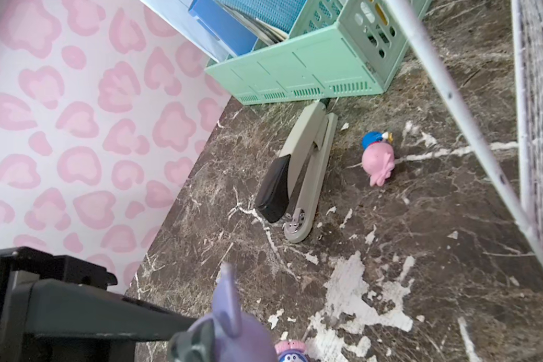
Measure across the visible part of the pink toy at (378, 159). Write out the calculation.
Actual span ≈ 5.1 cm
Edge pixels: (378, 130), (378, 186)
Span in pixels = 186 − 130 = 56 px
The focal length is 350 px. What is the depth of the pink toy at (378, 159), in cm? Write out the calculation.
Distance = focal length × actual span / span in pixels = 350 × 5.1 / 56 = 31.9 cm
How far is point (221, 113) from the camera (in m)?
0.741
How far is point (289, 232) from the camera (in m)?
0.383
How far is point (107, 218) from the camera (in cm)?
68.7
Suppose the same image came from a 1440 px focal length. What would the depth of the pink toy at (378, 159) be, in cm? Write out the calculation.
Distance = focal length × actual span / span in pixels = 1440 × 5.1 / 56 = 131.1 cm
